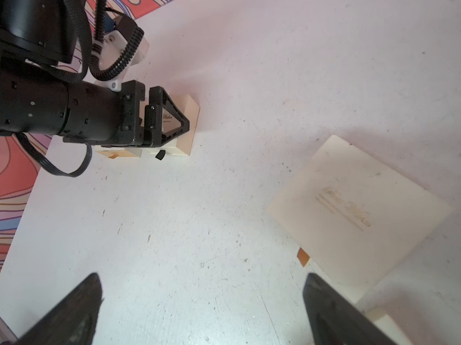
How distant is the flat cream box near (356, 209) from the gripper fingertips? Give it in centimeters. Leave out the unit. 14.8
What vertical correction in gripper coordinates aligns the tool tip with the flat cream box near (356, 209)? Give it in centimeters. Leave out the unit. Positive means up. -2.3
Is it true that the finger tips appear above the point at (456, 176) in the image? no
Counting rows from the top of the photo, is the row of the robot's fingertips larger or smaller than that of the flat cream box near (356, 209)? larger
